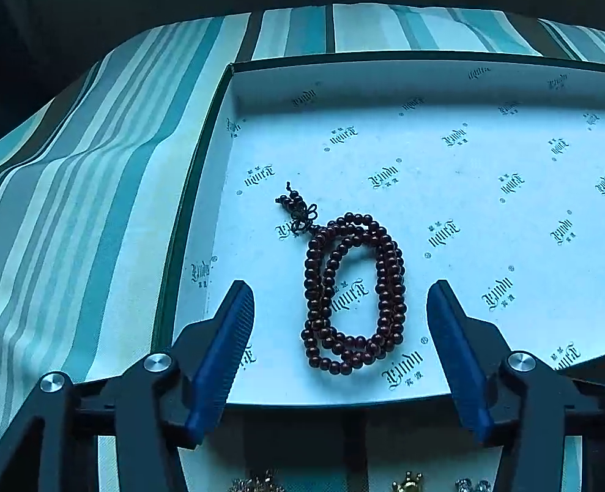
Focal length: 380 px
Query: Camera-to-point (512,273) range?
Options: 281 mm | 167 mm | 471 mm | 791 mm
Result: 167 mm
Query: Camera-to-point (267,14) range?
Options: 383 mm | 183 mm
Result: 383 mm
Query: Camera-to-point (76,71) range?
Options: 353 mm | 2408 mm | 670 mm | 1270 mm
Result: 670 mm
